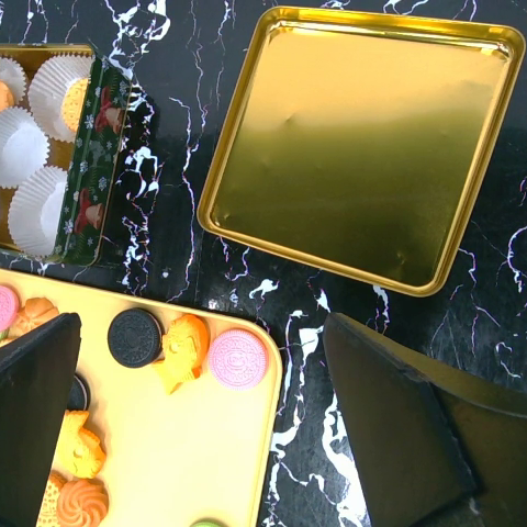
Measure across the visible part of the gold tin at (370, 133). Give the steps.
Real span ≈ 18.0 cm
Opposite edges: (235, 90), (484, 170)
Span in pixels = √((484 − 235)² + (170 − 90)²) = 262 px
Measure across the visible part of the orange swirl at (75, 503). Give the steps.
Real span ≈ 4.0 cm
Opposite edges: (57, 503), (108, 503)
Span in pixels = 108 − 57 = 51 px
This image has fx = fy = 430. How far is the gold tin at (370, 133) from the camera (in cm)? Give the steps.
Depth = focal length × real span ÷ span in pixels = 430 × 18.0 ÷ 262 = 29.5 cm
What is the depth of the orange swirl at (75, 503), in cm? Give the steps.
Depth = focal length × real span ÷ span in pixels = 430 × 4.0 ÷ 51 = 33.7 cm
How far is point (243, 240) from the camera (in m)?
0.32
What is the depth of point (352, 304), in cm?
29.4
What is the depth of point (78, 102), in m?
0.36
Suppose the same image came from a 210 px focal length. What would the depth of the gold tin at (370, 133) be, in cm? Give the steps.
Depth = focal length × real span ÷ span in pixels = 210 × 18.0 ÷ 262 = 14.4 cm
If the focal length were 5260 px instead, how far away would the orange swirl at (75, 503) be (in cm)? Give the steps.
Depth = focal length × real span ÷ span in pixels = 5260 × 4.0 ÷ 51 = 412.5 cm
